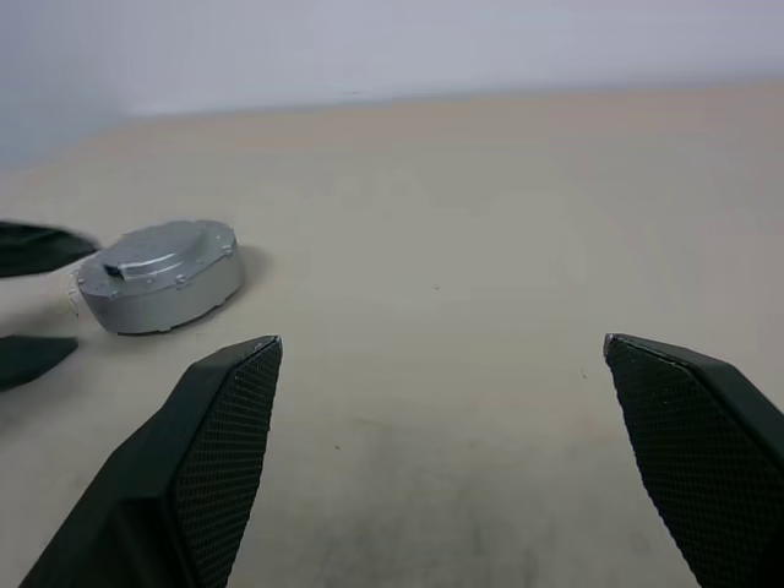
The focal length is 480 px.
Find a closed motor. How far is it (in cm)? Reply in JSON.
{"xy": [161, 276], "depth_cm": 24.9}
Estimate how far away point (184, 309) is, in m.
0.25
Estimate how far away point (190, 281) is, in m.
0.25
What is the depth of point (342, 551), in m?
0.14
